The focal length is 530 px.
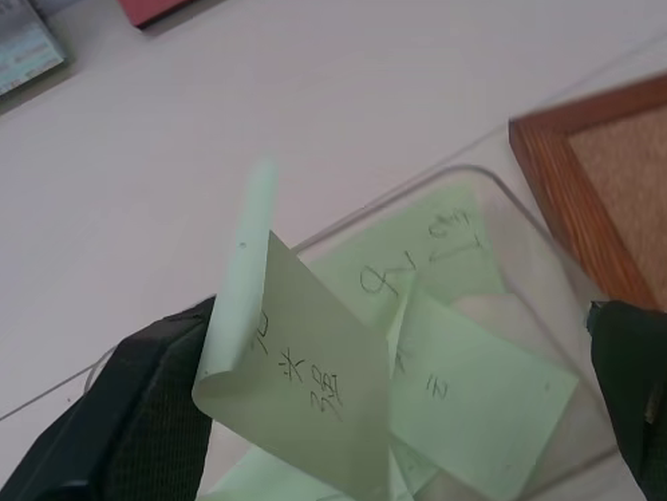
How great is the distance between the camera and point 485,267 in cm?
21.4

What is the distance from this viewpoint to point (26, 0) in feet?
1.319

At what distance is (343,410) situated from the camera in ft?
0.391

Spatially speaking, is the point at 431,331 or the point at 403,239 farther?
the point at 403,239

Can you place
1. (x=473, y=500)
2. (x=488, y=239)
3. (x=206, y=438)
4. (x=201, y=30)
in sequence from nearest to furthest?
(x=206, y=438), (x=473, y=500), (x=488, y=239), (x=201, y=30)

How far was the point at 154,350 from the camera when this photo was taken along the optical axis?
7.4 centimetres

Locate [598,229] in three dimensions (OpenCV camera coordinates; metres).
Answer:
(0.103, -0.008, 0.200)

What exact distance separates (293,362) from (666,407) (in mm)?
63

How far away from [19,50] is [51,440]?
43.3 centimetres

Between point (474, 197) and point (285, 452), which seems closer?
point (285, 452)

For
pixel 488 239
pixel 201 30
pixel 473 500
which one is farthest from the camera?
pixel 201 30

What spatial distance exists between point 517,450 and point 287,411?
0.337 ft

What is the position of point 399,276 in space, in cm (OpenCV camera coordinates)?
(2.8, 1.1, 22.0)

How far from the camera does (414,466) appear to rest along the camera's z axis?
16.9 cm

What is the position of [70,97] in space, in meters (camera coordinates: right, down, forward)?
(-0.193, -0.113, 0.404)

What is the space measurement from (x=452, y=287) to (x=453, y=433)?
0.062 meters

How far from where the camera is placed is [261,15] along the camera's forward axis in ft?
1.280

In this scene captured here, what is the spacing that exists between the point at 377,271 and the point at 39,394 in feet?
0.549

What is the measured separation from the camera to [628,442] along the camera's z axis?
0.082 meters

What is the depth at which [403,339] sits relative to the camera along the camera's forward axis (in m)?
0.197

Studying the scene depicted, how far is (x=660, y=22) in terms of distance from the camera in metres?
0.266

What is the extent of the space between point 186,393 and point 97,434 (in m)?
0.018

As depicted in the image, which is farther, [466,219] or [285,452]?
[466,219]
